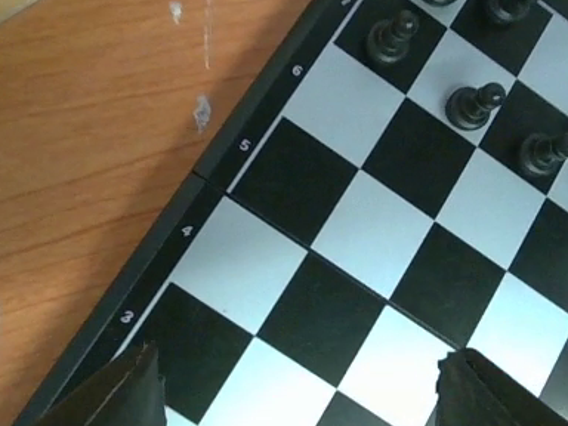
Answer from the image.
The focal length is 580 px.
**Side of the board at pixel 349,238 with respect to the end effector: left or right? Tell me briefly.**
Right for the board at pixel 349,238.

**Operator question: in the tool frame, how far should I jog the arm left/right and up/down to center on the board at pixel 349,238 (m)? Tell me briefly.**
Move the gripper 0.016 meters right and 0.028 meters down.

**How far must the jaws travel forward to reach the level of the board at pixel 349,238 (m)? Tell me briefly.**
Roughly 0.094 meters ahead of the tips.

